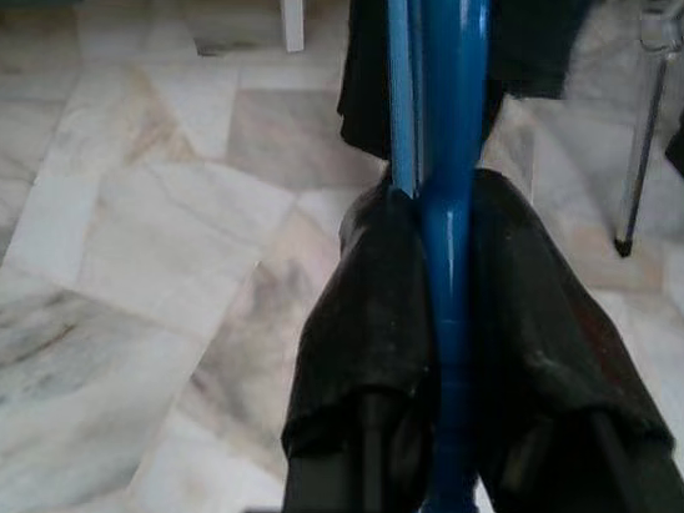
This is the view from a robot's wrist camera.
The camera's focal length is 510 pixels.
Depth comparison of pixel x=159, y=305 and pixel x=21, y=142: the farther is pixel x=21, y=142.
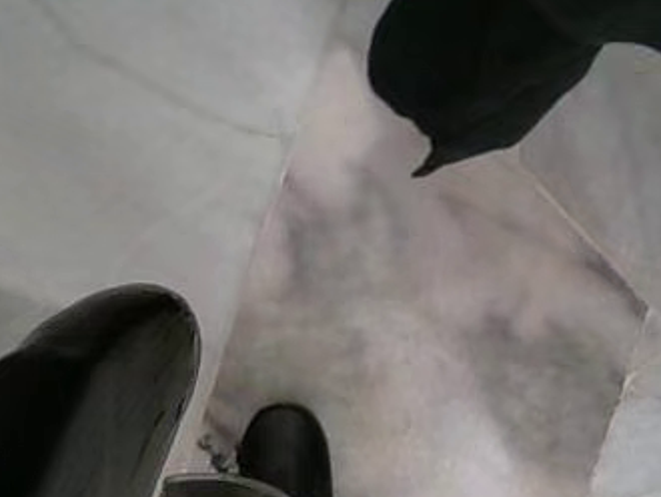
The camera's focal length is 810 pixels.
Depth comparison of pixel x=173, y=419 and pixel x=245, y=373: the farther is pixel x=245, y=373.
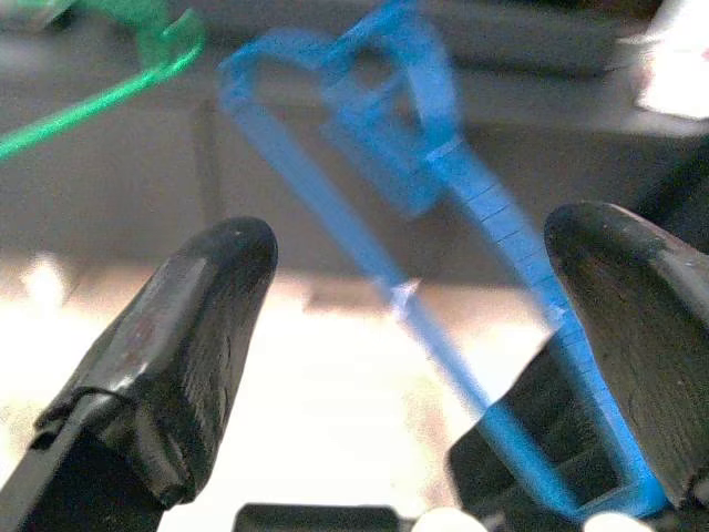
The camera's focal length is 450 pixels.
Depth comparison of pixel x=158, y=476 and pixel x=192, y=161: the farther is pixel x=192, y=161.
